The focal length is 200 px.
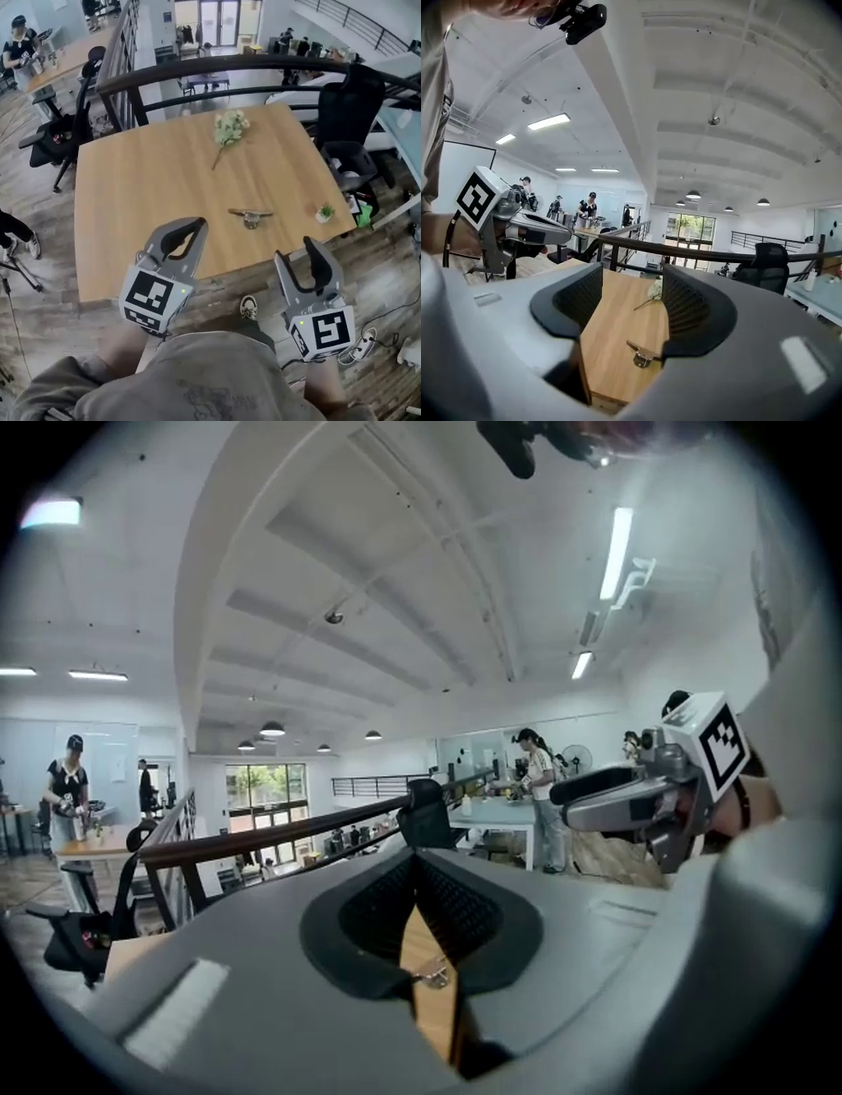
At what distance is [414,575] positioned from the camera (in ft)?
6.819

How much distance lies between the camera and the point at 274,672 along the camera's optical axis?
370.2 cm

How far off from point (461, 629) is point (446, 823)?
3481 mm

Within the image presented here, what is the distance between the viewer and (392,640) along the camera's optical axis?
365.3cm

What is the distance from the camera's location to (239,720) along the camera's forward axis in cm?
520.8

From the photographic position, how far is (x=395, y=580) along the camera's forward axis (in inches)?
84.82

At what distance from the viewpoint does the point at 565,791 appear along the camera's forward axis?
179 mm

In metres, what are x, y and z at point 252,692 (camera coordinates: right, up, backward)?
(-4.256, 1.578, -4.234)

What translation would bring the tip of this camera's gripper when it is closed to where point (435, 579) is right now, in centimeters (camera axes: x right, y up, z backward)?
(25.1, 237.9, -204.1)

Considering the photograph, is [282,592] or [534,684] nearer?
[282,592]

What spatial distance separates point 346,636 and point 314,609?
0.891 metres

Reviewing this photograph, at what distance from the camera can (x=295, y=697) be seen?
5.226 m

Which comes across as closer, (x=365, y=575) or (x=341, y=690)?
(x=365, y=575)

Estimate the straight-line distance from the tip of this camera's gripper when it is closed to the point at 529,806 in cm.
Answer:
203.9

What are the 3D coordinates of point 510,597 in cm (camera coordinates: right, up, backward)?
(137.8, 226.8, -230.1)

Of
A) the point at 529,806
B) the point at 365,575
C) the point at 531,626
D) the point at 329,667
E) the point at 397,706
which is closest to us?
the point at 529,806

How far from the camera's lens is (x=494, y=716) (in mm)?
5461

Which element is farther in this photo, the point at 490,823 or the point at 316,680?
the point at 316,680

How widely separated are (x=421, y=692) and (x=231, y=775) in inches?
290.13

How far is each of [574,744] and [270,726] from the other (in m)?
7.021

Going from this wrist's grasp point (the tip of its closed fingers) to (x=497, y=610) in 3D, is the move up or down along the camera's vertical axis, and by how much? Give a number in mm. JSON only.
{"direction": "up", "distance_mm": 2150}

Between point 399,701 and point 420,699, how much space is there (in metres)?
0.818

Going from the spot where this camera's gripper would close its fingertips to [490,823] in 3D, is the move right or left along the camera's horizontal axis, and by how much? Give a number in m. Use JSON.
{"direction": "right", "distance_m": 0.600}

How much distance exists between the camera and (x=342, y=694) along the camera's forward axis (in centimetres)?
553.8

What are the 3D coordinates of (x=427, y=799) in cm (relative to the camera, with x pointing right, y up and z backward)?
(8.1, -29.9, -124.5)

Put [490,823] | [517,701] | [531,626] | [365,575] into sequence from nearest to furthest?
[490,823] → [365,575] → [531,626] → [517,701]

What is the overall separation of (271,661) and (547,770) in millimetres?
5255
